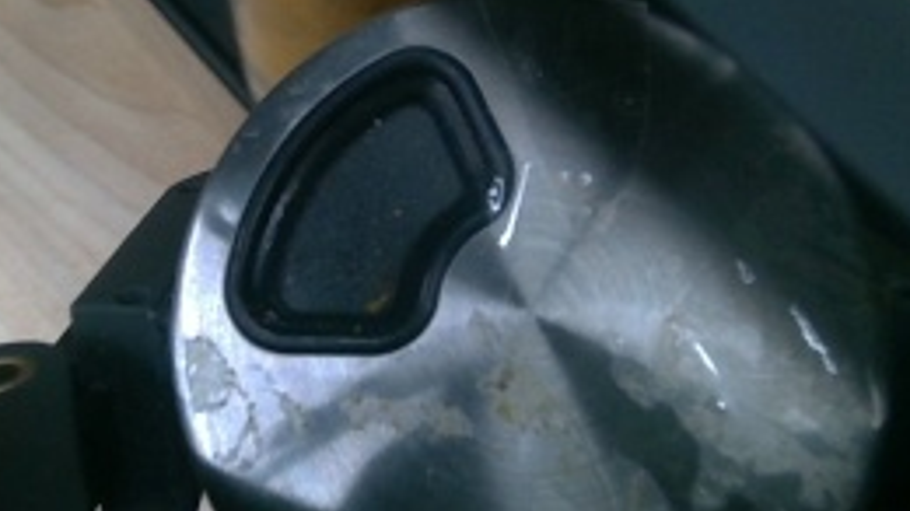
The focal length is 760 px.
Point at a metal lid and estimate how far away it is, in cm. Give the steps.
Pixel: (537, 320)
Opposite edges: (180, 285), (873, 285)
Size in the image = 873 - 180 = 693 px
Actual size ≈ 6.2 cm
Distance = focal length * actual size / size in the image = 760 * 6.2 / 693 = 6.8 cm
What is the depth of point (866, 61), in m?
0.261
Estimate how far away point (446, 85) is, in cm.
7.2
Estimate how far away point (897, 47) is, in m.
0.262
